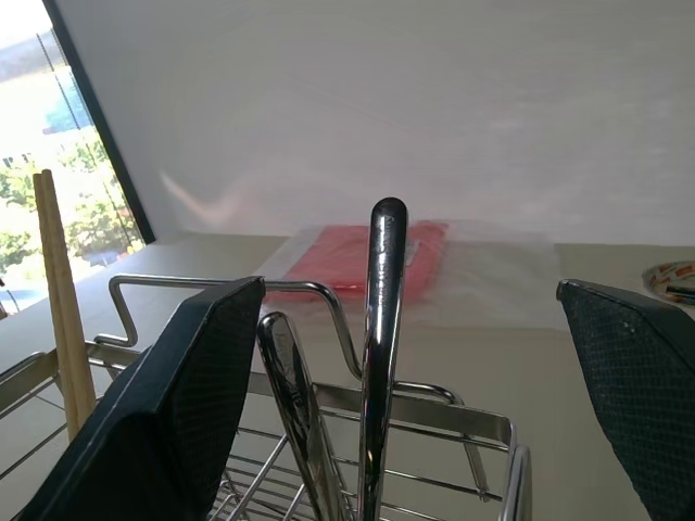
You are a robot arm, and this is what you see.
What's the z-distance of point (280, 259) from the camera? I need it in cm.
63.2 cm

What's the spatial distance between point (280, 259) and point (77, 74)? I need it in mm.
699 mm

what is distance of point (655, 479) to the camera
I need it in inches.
2.7 in

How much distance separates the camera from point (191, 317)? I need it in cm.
7.2 cm

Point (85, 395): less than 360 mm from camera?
yes

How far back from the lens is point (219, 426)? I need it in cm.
7.3 cm

